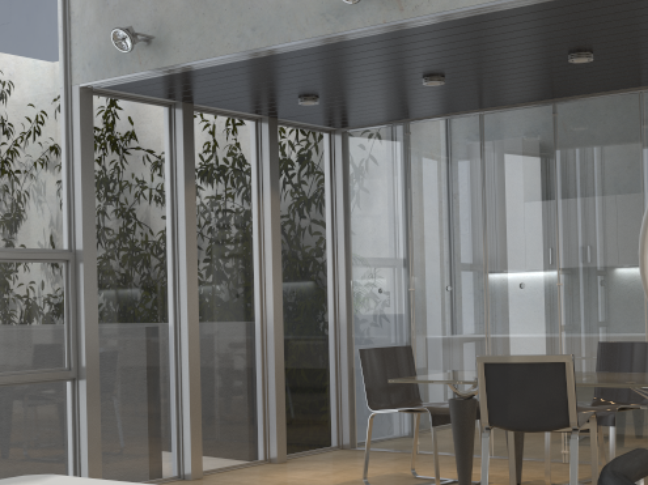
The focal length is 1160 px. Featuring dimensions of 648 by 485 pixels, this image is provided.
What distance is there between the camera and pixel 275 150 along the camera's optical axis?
9168mm

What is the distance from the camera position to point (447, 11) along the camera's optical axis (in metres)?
5.91

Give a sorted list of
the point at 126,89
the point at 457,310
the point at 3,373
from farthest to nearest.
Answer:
the point at 457,310 > the point at 126,89 > the point at 3,373

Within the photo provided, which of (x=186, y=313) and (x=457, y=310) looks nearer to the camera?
(x=186, y=313)

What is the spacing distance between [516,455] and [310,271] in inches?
109

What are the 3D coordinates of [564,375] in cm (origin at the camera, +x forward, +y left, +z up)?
(612, -129, -71)

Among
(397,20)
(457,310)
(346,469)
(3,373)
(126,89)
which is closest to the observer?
(397,20)

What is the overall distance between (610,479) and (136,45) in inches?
194

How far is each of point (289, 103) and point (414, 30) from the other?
7.72 ft

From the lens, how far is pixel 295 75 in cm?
748

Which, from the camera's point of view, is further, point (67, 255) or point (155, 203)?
point (155, 203)

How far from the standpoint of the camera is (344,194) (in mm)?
9826

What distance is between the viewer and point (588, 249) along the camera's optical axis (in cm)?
836

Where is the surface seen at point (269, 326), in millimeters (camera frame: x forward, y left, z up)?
(9069, 423, -654)

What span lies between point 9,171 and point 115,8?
123 cm

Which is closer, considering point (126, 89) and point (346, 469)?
point (126, 89)

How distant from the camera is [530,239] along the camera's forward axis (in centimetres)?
867

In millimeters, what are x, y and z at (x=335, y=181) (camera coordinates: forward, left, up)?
(9853, -104, 518)

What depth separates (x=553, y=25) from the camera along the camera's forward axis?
6.23 m

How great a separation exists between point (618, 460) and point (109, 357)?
16.1ft

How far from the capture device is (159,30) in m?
7.25

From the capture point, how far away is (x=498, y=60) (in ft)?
23.4

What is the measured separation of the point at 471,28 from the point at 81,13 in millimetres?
2781
